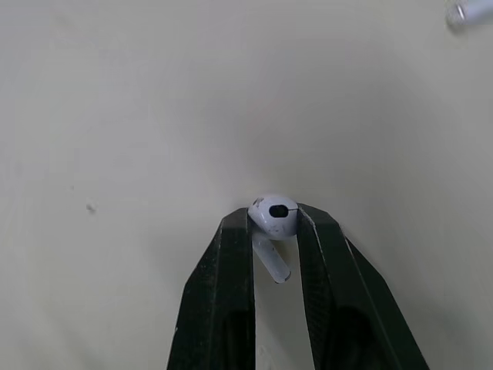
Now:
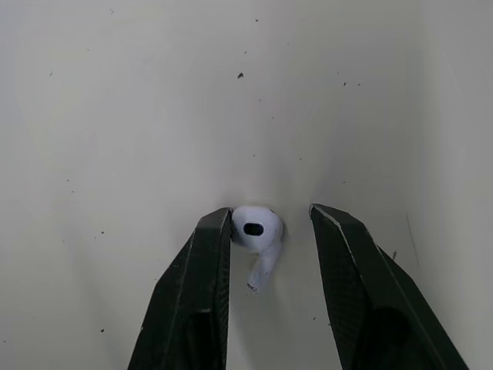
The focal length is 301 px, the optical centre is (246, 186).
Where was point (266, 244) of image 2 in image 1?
moved
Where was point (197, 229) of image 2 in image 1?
on the gripper
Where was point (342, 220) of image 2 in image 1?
on the gripper
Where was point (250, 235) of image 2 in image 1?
moved
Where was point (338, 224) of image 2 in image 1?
on the gripper
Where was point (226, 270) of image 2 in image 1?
on the gripper
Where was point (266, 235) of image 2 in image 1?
moved
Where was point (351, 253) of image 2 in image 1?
on the gripper
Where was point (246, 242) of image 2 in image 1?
on the gripper
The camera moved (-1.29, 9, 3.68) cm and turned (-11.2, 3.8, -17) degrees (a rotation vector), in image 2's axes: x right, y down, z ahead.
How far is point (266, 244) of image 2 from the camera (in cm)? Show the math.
Same point in image 1: it moved, so can't triangulate
Estimated depth ~ 9.2 cm
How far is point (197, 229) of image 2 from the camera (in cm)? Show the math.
Same point in image 1: it moves with the camera, so can't triangulate
Estimated depth ~ 7.6 cm
